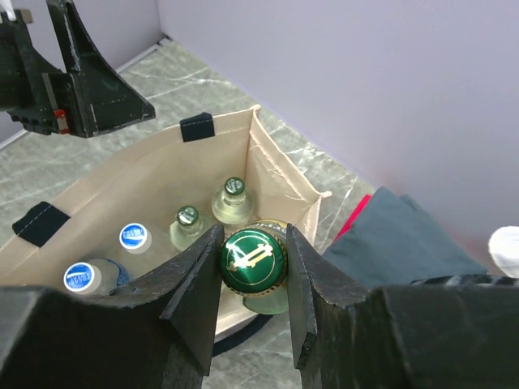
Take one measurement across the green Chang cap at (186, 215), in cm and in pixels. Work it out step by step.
Actual size: about 2.6 cm
Opposite edges: (177, 215), (198, 215)
Size in the image = 198 - 177 = 21 px
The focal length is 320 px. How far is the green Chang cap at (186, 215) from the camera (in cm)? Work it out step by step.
Distance from the camera = focal length * actual size / size in the image = 320 * 2.6 / 21 = 39.6 cm
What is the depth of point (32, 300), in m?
0.03
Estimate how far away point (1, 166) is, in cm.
57.3
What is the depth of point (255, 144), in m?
0.40
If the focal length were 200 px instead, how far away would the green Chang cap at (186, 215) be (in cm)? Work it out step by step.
Distance from the camera = focal length * actual size / size in the image = 200 * 2.6 / 21 = 24.8 cm
